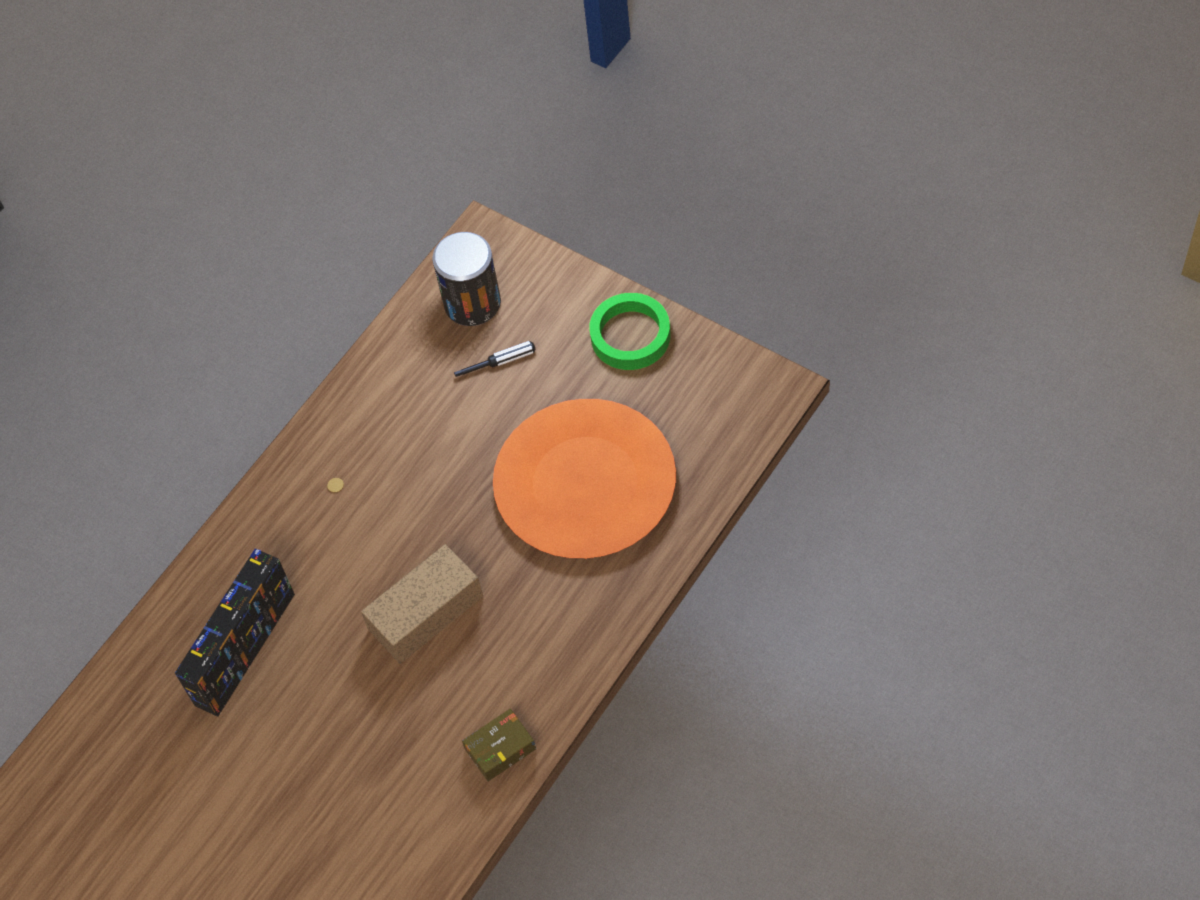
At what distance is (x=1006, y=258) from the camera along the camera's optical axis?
3.80m

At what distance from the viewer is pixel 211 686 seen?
2369 mm

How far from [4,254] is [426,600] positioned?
74.92 inches

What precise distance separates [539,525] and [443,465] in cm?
15.4

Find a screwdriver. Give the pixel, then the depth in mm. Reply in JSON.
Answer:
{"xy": [501, 357], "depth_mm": 2620}

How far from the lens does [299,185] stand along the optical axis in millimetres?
4009

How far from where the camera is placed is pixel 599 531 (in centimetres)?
249.4

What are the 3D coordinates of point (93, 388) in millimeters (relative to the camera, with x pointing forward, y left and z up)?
(3807, 927, 113)

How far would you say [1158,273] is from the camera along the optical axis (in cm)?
375.9

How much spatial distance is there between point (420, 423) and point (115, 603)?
1192 millimetres

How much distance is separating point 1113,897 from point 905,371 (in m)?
1.00

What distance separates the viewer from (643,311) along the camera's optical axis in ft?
8.70

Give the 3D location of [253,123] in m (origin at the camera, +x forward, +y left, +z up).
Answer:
(4.095, 0.682, 0.643)

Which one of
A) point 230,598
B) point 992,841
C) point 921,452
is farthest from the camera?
point 921,452

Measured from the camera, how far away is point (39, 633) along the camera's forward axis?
11.682 feet

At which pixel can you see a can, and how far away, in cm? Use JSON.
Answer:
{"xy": [467, 278], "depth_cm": 257.4}

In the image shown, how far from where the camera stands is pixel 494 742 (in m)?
2.35

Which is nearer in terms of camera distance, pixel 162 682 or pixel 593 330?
pixel 162 682

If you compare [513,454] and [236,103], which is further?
[236,103]
